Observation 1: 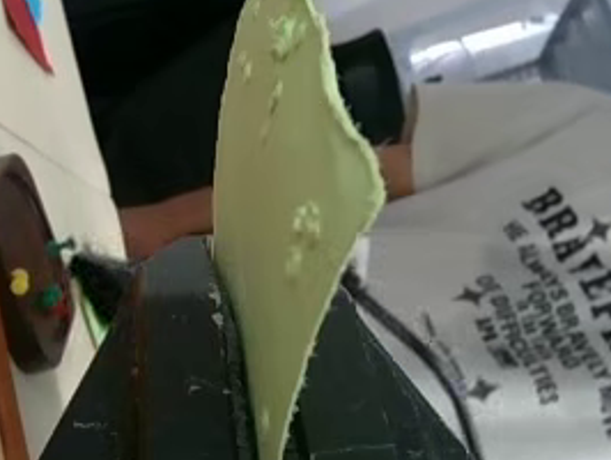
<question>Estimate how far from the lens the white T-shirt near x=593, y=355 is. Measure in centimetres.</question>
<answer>90.8</answer>
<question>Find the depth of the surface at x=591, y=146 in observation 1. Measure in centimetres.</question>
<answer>96.3</answer>
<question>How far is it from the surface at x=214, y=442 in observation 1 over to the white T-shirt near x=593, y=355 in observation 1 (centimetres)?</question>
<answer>89.1</answer>
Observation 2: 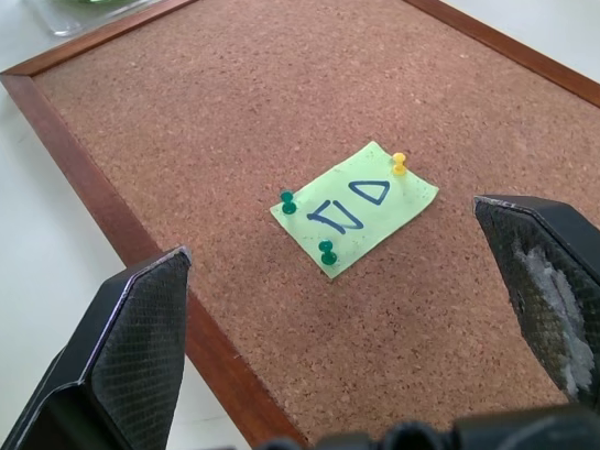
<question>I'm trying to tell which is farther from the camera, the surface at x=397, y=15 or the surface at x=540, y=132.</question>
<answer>surface at x=397, y=15</answer>
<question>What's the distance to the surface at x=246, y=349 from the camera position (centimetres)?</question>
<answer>19.9</answer>
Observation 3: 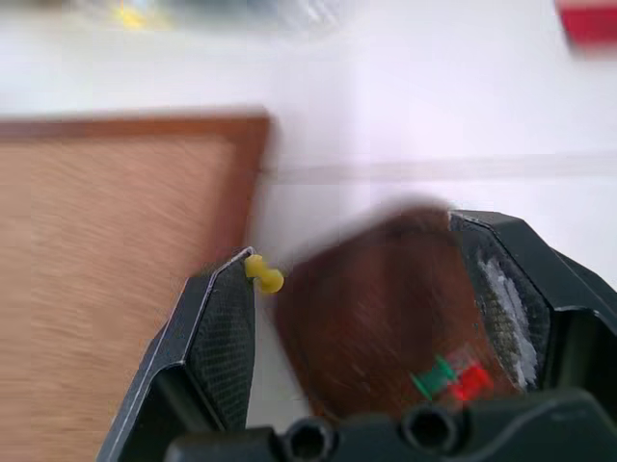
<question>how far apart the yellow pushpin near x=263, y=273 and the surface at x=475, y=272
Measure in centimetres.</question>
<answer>5.2</answer>
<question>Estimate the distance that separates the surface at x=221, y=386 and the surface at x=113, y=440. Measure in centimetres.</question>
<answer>1.9</answer>
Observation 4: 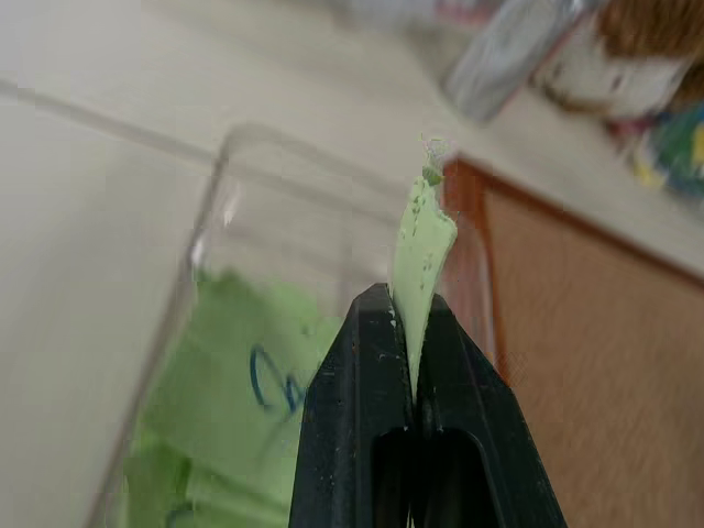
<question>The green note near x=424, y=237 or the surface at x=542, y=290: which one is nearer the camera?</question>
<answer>green note near x=424, y=237</answer>
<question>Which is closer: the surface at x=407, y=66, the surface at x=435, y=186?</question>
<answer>surface at x=435, y=186</answer>
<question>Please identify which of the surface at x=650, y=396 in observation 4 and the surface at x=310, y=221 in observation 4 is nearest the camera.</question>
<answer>surface at x=310, y=221 in observation 4</answer>
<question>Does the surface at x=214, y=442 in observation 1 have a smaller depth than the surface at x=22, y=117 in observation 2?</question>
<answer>Yes</answer>
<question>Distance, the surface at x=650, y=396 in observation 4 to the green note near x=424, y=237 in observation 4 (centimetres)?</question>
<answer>25.9</answer>
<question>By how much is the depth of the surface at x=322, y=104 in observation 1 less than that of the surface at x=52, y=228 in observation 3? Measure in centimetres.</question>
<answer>10.2</answer>
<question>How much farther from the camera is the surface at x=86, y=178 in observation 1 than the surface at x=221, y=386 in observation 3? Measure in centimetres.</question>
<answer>55.4</answer>
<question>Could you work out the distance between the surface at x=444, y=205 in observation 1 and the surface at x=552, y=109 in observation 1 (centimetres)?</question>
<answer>15.3</answer>
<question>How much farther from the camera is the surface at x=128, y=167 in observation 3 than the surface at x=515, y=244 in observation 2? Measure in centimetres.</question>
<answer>9.8</answer>
